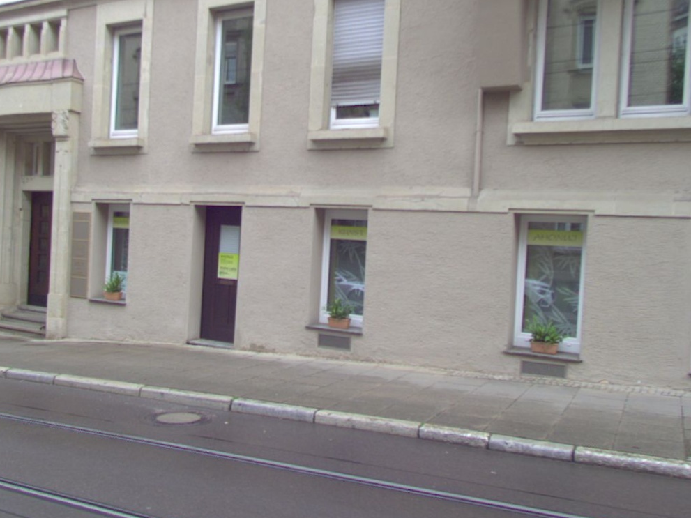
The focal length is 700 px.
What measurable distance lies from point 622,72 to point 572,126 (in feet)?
2.93

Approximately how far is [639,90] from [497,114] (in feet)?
5.38

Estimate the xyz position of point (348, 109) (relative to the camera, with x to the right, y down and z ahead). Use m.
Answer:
(0.02, -2.15, 10.34)

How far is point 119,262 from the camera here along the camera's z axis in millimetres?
12794

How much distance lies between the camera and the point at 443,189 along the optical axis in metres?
9.43

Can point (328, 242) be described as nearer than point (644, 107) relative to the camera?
No

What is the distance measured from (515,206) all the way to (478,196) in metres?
0.48

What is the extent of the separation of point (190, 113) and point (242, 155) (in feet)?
4.13

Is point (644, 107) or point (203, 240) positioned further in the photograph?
point (203, 240)

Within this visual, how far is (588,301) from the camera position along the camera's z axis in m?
8.99

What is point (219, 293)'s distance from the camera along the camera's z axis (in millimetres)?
11375

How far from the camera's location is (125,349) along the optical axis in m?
11.3

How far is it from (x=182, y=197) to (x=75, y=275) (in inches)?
110

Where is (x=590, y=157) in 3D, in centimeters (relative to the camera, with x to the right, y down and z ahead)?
(290, -119, 869)

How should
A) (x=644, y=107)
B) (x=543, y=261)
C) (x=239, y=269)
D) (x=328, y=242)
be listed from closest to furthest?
(x=644, y=107) < (x=543, y=261) < (x=328, y=242) < (x=239, y=269)

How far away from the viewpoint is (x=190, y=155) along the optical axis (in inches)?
444

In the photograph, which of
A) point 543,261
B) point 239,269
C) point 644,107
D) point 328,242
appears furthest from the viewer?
point 239,269

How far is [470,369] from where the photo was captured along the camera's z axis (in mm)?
9189

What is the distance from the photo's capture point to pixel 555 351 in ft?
29.2

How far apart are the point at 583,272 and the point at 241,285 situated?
15.9ft

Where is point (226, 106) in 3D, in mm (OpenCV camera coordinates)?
(-2138, -2654, 12258)

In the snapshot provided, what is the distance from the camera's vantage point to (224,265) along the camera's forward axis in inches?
445

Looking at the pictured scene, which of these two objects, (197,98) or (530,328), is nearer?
(530,328)
